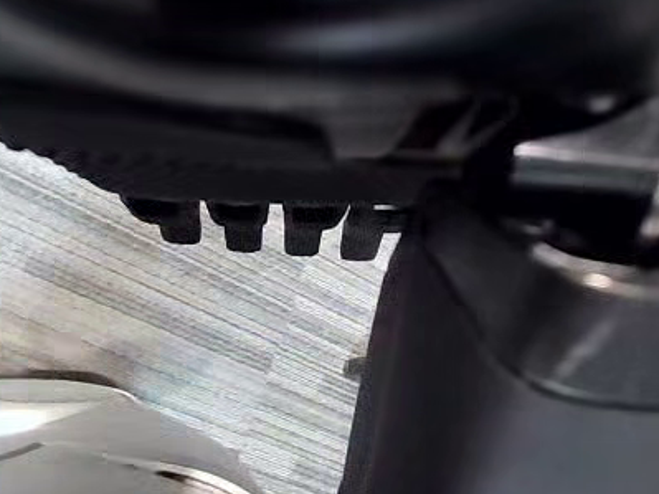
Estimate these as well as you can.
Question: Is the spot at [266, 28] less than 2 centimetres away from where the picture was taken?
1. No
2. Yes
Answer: 1. No

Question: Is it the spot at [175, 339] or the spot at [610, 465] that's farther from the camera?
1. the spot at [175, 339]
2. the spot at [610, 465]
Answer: 1. the spot at [175, 339]

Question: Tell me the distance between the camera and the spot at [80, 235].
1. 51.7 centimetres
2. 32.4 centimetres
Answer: 1. 51.7 centimetres

